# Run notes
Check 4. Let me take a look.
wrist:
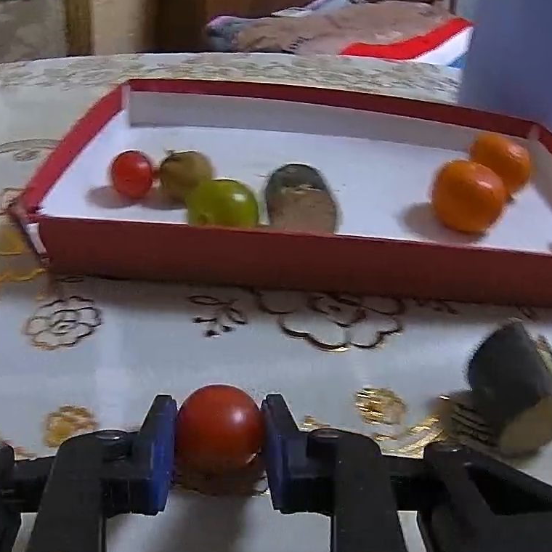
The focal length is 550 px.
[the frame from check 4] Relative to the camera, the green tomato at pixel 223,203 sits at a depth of 24.1 cm.
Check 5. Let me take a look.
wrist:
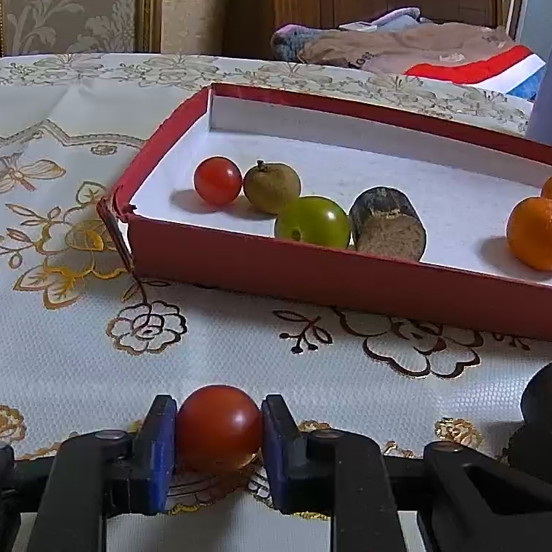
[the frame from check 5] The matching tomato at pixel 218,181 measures 2.5 cm across.
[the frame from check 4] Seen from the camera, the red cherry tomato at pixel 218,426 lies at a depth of 13.5 cm.
